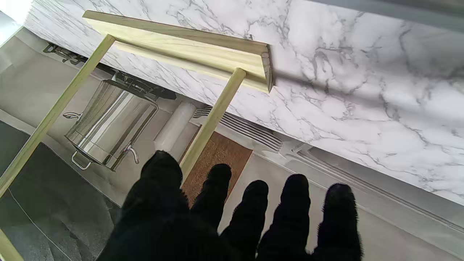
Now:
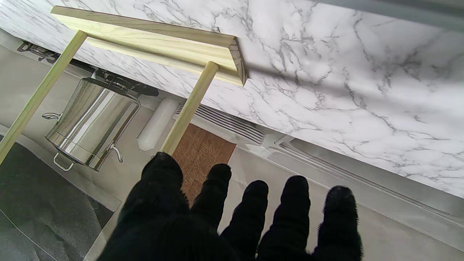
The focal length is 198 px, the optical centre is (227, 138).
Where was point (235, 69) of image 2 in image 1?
[263, 76]
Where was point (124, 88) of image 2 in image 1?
[142, 91]
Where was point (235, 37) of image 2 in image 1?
[268, 45]
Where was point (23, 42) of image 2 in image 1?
[49, 44]
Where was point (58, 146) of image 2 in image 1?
[77, 145]
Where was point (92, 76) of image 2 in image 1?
[113, 78]
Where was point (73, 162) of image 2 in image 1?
[90, 161]
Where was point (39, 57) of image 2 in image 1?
[63, 58]
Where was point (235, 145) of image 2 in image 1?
[251, 151]
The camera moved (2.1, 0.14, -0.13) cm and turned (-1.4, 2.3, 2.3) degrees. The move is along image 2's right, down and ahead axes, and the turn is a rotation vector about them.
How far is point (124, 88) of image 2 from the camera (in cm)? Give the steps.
Same point in image 1: (142, 91)
Lens distortion: small
Corrected for the turn = (142, 91) rotated by (1.4, -2.3, -2.3) degrees = (130, 89)
Disparity in x = 130 - 124 = 6 px, too small to triangulate
Depth ≈ 63.1 cm
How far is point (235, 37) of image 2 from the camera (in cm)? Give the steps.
Same point in image 1: (268, 45)
Lens distortion: small
Corrected for the turn = (268, 45) rotated by (1.4, -2.3, -2.3) degrees = (256, 38)
Disparity in x = 256 - 235 = 21 px
Pixels from centre = 256 - 227 = 29 px
Depth = (focal length · move right - pixels from centre · move ahead) / disparity = (198 · 2.1 - 29 · (-0.13)) / 21 = (415.8 - (-3.77)) / 21 = 419.57 / 21 = 20.0 cm
